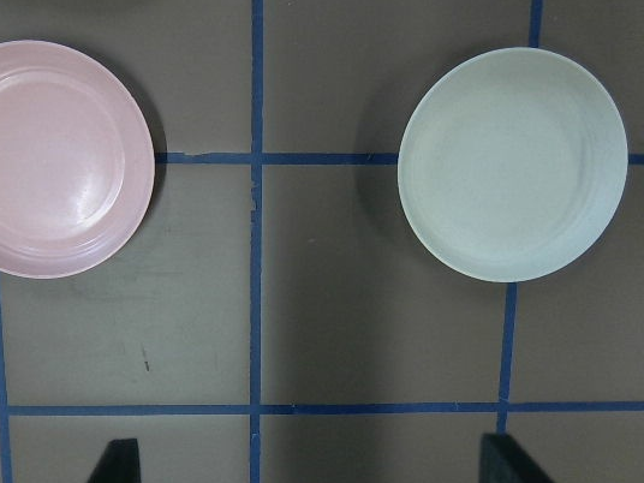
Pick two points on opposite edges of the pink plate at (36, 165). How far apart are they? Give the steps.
True size ≈ 20.1 cm
Opposite edges: (36, 41), (36, 276)
Size in the image = 276 − 41 = 235 px
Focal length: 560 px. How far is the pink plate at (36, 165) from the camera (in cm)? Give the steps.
Depth = focal length × true size ÷ size in the image = 560 × 20.1 ÷ 235 = 47.9 cm
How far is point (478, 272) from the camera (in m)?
0.502
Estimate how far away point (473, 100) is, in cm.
48.8
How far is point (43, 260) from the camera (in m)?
0.502
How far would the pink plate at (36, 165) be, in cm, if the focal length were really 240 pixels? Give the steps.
Depth = focal length × true size ÷ size in the image = 240 × 20.1 ÷ 235 = 20.5 cm
